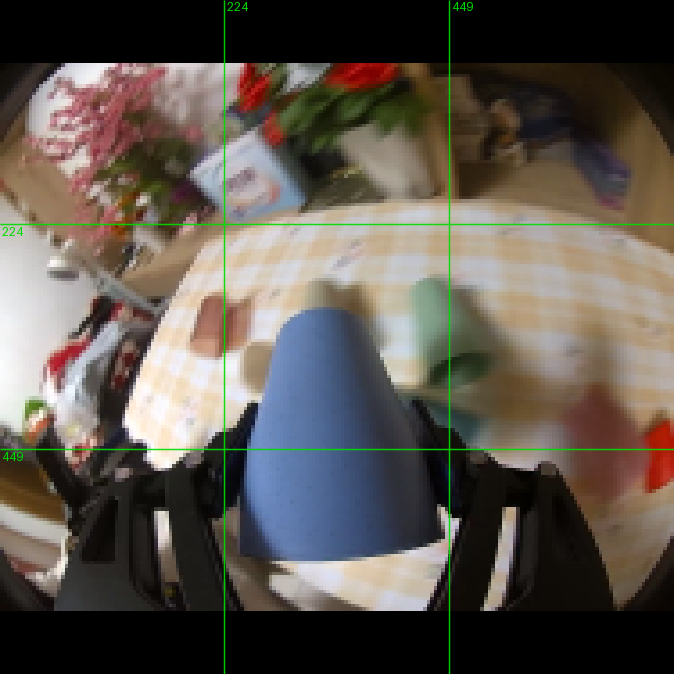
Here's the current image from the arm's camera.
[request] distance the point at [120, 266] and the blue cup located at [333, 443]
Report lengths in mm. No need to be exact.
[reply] 2220 mm
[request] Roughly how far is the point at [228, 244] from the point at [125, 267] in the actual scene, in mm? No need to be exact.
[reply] 1562 mm
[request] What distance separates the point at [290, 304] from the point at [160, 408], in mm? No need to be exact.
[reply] 356 mm
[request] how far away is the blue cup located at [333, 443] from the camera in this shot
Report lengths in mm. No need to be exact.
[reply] 75 mm
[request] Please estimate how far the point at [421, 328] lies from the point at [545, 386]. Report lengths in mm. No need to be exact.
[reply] 156 mm
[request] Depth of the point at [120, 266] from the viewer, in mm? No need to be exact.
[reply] 1445 mm
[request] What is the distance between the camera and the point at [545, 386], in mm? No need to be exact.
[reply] 204 mm
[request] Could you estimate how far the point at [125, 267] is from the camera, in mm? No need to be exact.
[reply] 1439 mm
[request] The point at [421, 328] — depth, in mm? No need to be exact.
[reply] 239 mm
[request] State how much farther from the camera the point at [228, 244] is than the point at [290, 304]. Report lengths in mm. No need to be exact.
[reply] 207 mm
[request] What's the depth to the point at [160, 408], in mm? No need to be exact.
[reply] 446 mm
